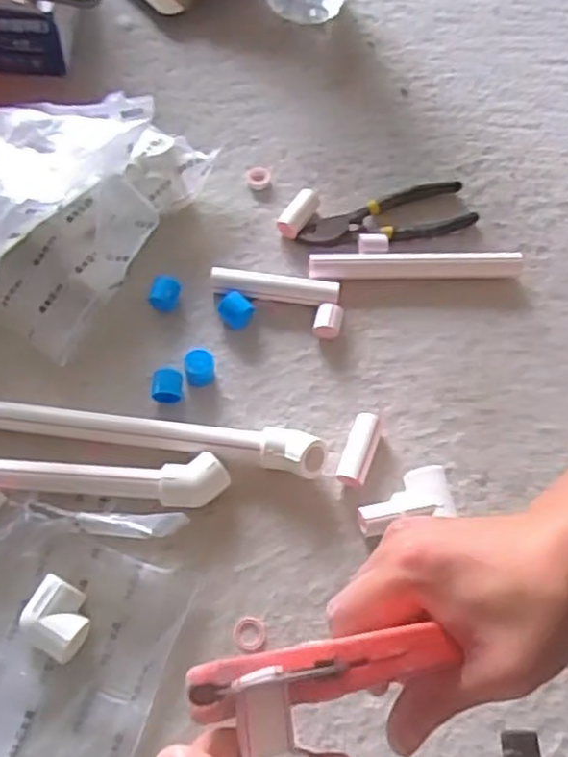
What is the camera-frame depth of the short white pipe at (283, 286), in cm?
56.3
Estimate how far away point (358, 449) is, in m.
0.497
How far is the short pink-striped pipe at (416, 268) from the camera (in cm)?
57.9
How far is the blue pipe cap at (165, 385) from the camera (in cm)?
51.9
